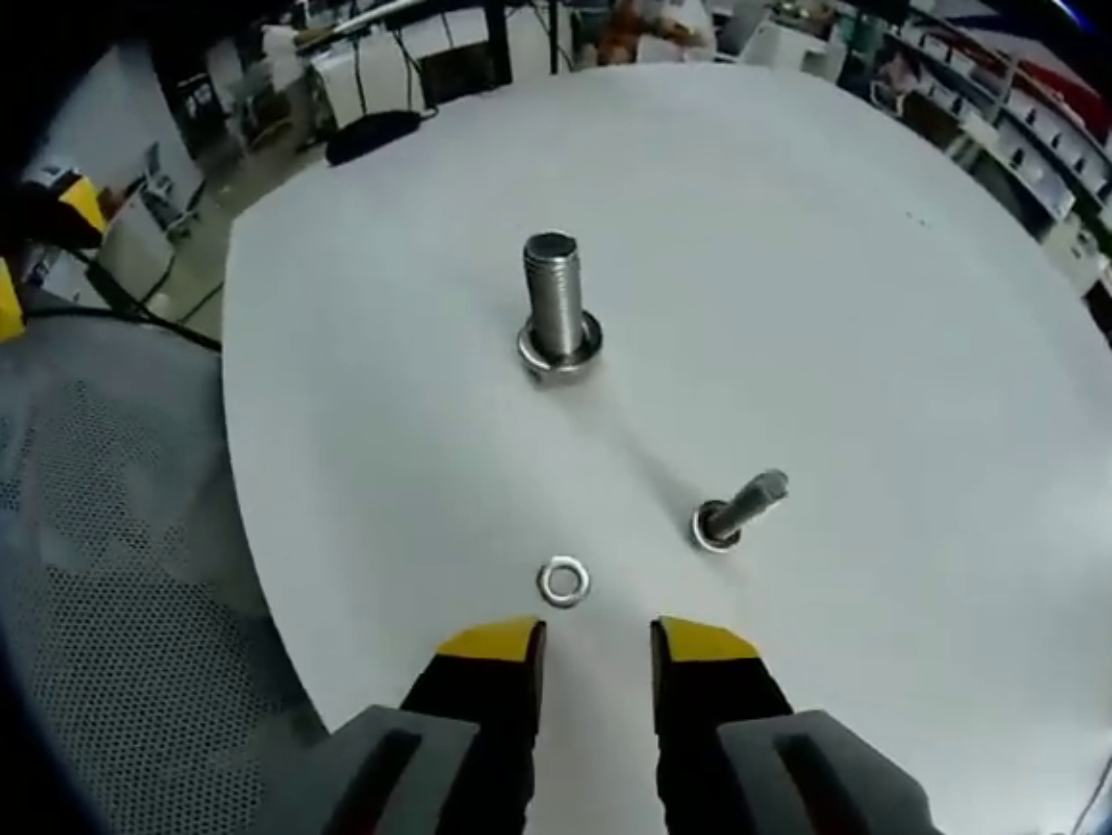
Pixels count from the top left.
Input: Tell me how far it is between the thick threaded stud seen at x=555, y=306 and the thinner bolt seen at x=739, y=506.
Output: 93 mm
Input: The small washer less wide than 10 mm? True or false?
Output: False
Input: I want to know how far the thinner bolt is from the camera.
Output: 116 mm
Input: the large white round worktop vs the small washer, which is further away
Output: The large white round worktop
